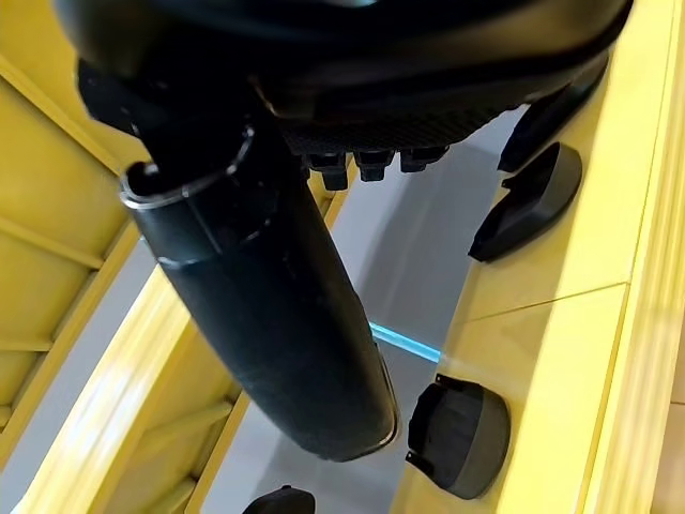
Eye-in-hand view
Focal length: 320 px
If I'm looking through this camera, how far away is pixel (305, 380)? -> Maybe 7.2 cm.
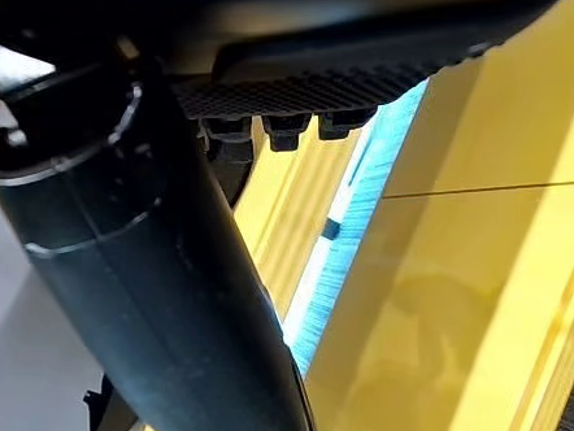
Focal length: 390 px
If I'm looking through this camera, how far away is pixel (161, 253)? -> Maybe 6.1 cm.
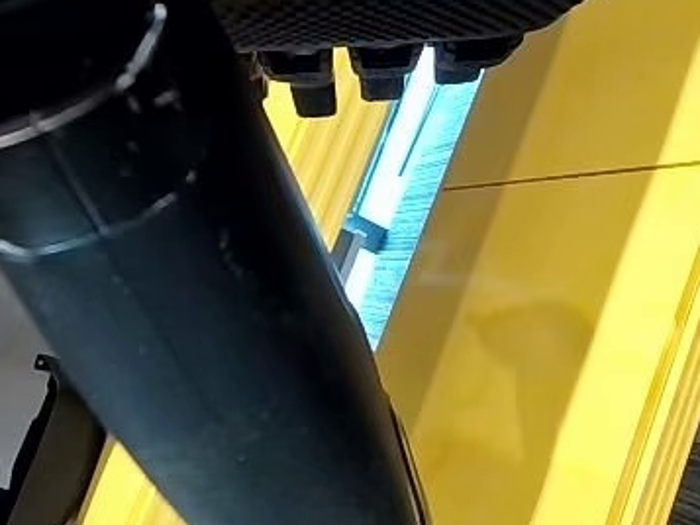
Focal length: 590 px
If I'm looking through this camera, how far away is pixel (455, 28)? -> Maybe 7.3 cm.
